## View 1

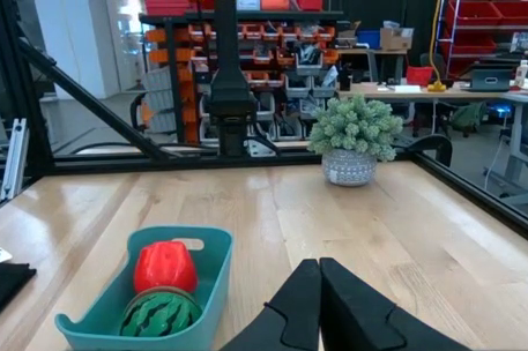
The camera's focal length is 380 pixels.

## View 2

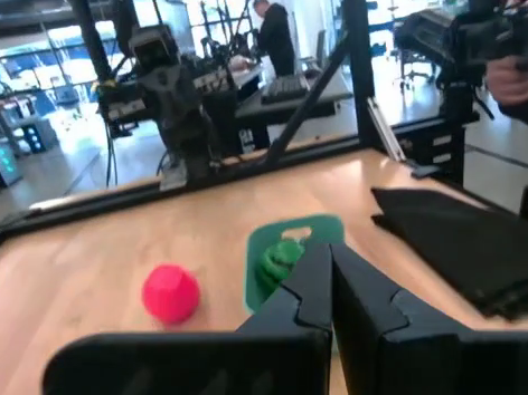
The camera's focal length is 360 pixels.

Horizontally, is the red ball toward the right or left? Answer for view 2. left
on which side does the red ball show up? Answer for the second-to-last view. left
